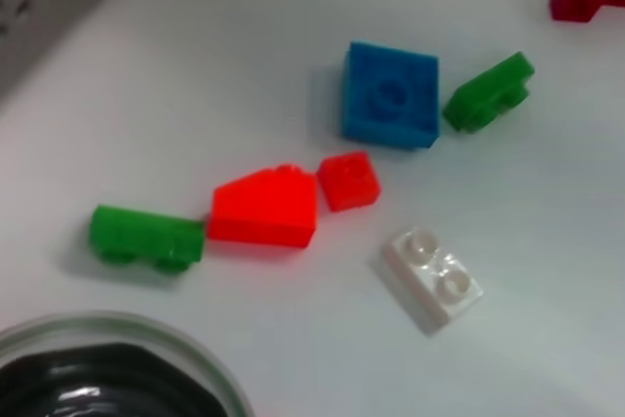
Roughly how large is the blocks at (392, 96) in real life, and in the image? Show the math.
Real span ≈ 3.4 cm
Opposite edges: (385, 147), (399, 50)
Span in pixels = √((399 - 385)² + (147 - 50)²) = 98 px
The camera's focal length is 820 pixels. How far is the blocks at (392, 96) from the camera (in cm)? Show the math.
Distance = focal length × real span / span in pixels = 820 × 3.4 / 98 = 28.4 cm
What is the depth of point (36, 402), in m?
0.20
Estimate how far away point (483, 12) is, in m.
0.31
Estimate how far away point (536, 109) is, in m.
0.30
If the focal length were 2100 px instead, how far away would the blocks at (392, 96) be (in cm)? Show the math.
Distance = focal length × real span / span in pixels = 2100 × 3.4 / 98 = 72.9 cm
